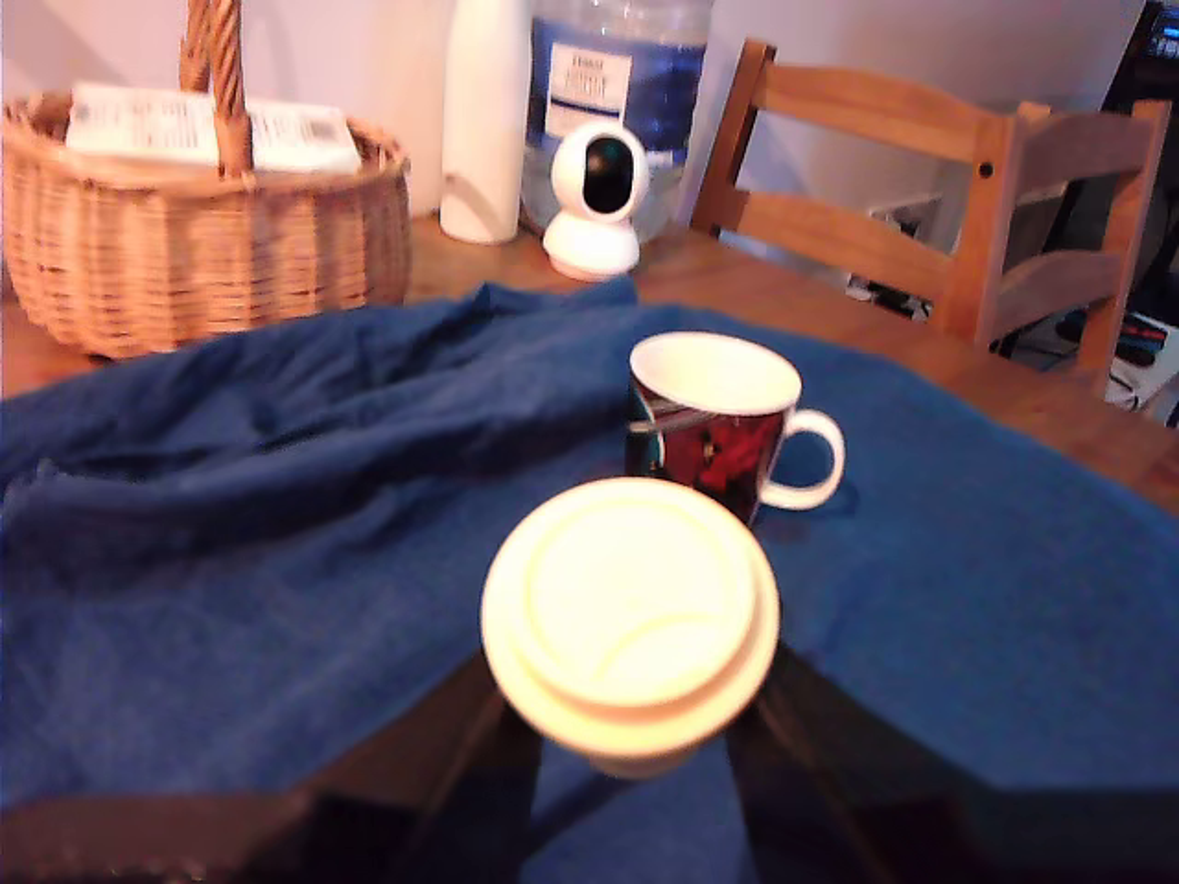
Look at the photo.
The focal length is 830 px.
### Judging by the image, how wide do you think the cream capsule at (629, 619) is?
3.4 cm

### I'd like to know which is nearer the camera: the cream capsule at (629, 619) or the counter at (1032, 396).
the cream capsule

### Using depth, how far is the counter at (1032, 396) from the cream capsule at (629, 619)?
60.5 cm

